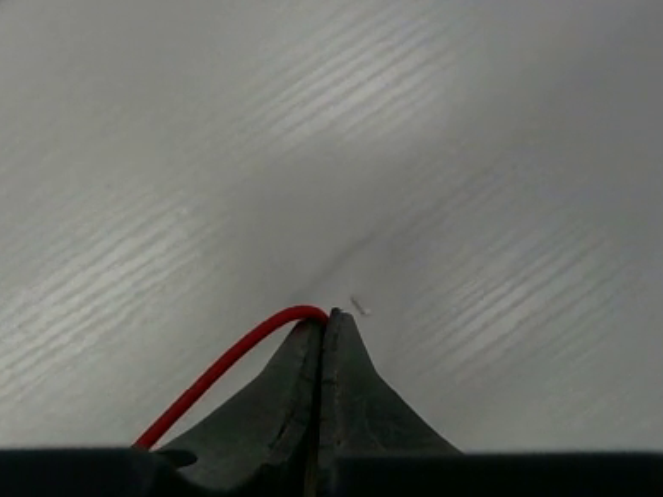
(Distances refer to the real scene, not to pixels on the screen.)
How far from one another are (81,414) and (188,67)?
100mm

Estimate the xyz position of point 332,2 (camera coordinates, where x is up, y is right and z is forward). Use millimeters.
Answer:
(65, 0, 179)

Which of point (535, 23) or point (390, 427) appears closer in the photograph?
point (390, 427)

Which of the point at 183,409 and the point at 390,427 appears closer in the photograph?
the point at 390,427

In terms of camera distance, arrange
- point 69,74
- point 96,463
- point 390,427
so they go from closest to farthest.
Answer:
1. point 96,463
2. point 390,427
3. point 69,74

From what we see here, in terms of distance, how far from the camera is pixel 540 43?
181 millimetres

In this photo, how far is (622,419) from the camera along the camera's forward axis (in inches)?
7.65

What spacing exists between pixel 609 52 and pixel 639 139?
26 millimetres

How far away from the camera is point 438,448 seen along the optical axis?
7.9cm

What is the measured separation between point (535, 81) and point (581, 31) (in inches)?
0.73

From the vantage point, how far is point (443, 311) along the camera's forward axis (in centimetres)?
18.9

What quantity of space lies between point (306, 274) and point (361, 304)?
0.057 feet

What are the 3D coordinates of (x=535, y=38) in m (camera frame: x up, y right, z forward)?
(0.057, 0.056, 0.181)

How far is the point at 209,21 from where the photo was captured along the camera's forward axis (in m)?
0.179

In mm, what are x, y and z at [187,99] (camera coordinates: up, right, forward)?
(40, -38, 181)

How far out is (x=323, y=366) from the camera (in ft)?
0.368

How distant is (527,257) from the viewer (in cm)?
18.8

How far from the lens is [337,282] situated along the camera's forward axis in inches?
7.39

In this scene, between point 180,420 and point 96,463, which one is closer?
point 96,463

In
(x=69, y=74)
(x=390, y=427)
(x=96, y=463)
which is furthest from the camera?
(x=69, y=74)

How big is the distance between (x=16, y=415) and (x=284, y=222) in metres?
0.092

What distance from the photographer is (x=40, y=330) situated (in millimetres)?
187

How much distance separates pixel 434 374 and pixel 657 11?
118 mm
